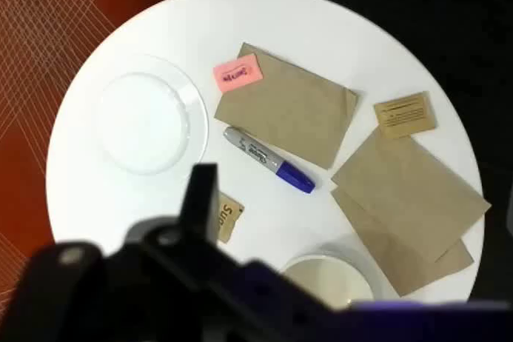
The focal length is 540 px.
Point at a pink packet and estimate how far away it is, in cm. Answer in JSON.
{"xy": [238, 73], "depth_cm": 69.4}
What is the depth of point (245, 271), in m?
0.10
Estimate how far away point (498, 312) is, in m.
0.10
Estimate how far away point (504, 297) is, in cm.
148.8
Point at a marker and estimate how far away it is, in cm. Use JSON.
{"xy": [281, 167], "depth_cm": 69.3}
